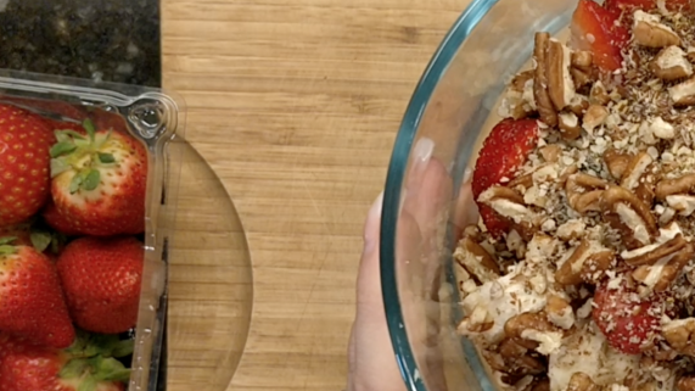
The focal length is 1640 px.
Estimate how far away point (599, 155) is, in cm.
36.8
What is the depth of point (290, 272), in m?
0.440
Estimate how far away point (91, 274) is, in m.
0.445
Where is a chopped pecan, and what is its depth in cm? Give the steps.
Pixel: (543, 81)
Endpoints: (538, 33), (548, 126)
Size in the image = sqrt((548 - 538)**2 + (126 - 33)**2) = 94 px
Real size ~ 2.1 cm
Depth = focal length * real size / size in the image = 1640 * 2.1 / 94 = 36.6 cm
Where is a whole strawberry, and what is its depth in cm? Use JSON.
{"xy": [46, 386], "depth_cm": 44.5}
